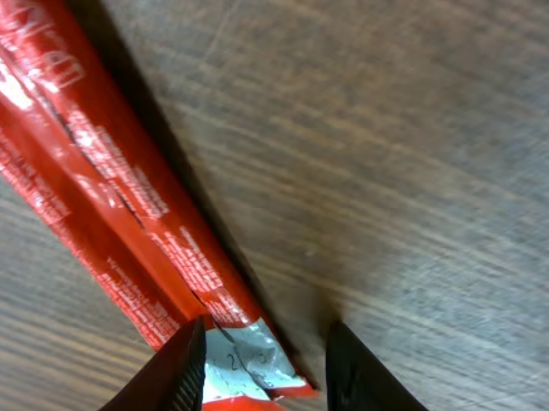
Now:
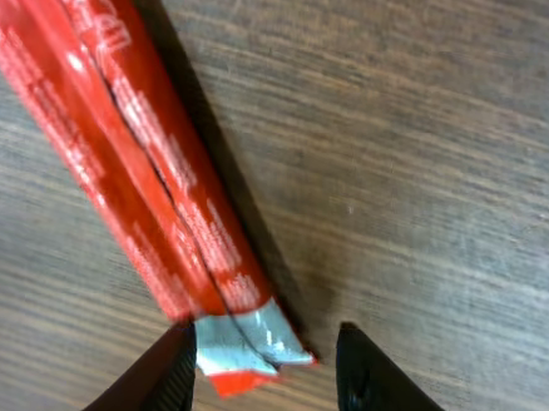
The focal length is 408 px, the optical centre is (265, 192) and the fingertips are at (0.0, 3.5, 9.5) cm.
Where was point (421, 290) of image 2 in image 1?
[373, 334]
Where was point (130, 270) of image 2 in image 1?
[83, 297]
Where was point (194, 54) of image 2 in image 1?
[164, 89]
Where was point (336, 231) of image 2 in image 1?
[294, 272]
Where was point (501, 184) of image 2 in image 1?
[454, 240]
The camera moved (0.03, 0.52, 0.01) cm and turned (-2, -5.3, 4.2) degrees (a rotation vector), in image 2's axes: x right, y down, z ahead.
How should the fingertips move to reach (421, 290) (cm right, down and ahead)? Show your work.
In image 1: (373, 334)
Lens distortion: small
Corrected for the turn = (373, 334) rotated by (2, 5.3, -4.2) degrees = (423, 312)
Parallax in y = 312 - 290 = 22 px
Pixels from centre = 312 - 192 = 120 px
Depth = (focal length · move down - pixels from centre · move ahead) / parallax = (408 · 0.52 - 120 · 0.01) / 22 = (212.16 - 1.2) / 22 = 210.96 / 22 = 9.6 cm
Right of the camera = (x - centre x) · depth / focal length = (421 - 265) · 9.6 / 408 = 3.7 cm
Down from the camera = (y - centre y) · depth / focal length = (290 - 192) · 9.6 / 408 = 2.3 cm
From the fingertips = (right, down, depth) - fingertips = (3.7, 2.3, 9.6) - (0.0, 3.5, 9.5) = (3.7, -1.2, 0.1) cm
Would the fingertips close on that exact spot? maybe
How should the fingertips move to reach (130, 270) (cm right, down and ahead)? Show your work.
In image 1: (83, 297)
Lens distortion: small
Corrected for the turn = (83, 297) rotated by (2, 5.3, -4.2) degrees = (135, 290)
Parallax in y = 290 - 270 = 20 px
Pixels from centre = 290 - 192 = 98 px
Depth = (focal length · move down - pixels from centre · move ahead) / parallax = (408 · 0.52 - 98 · 0.01) / 20 = (212.16 - 0.98) / 20 = 211.18 / 20 = 10.6 cm
Right of the camera = (x - centre x) · depth / focal length = (130 - 265) · 10.6 / 408 = -3.5 cm
Down from the camera = (y - centre y) · depth / focal length = (270 - 192) · 10.6 / 408 = 2.0 cm
From the fingertips = (right, down, depth) - fingertips = (-3.5, 2.0, 10.6) - (0.0, 3.5, 9.5) = (-3.5, -1.5, 1.1) cm
Would the fingertips close on that exact spot? no
